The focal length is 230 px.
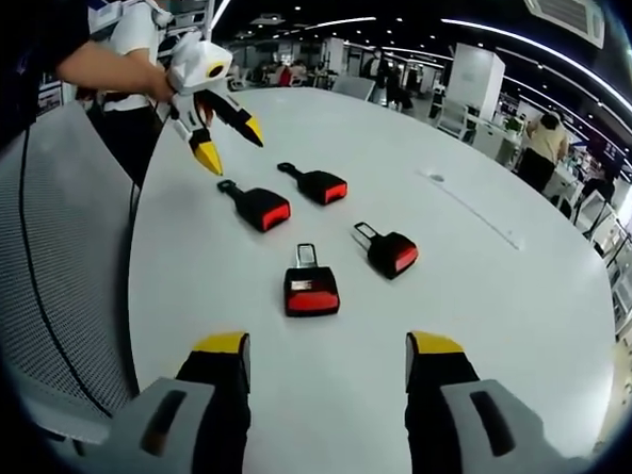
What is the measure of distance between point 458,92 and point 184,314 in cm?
501.8

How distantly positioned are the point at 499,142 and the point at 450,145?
272.1cm

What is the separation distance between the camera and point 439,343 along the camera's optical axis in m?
0.08

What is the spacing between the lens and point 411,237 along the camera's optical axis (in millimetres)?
301

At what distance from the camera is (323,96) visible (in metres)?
1.16

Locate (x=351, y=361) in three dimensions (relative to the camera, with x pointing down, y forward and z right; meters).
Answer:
(0.107, 0.172, 0.030)

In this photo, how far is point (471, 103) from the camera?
9.729ft

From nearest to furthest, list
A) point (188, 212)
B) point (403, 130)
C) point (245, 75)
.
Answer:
point (188, 212), point (403, 130), point (245, 75)

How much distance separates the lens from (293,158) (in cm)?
46.1

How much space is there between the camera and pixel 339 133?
620 millimetres

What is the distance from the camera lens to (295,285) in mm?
202

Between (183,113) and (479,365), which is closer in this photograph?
(479,365)

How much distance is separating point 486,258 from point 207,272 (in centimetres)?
39.1

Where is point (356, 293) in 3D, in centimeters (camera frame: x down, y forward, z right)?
(5.8, 22.6, 4.2)

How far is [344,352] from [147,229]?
31.2 centimetres

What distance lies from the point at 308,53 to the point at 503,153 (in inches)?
184.34

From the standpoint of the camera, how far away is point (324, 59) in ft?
13.67

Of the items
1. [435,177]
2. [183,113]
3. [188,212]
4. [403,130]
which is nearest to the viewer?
[183,113]

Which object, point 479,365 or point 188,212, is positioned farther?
point 188,212

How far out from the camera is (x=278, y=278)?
23.3cm

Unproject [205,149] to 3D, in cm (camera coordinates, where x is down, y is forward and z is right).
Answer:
(-11.2, 24.9, -14.1)

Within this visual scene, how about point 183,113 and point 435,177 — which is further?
point 435,177

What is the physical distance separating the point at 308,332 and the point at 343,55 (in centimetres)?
595.5
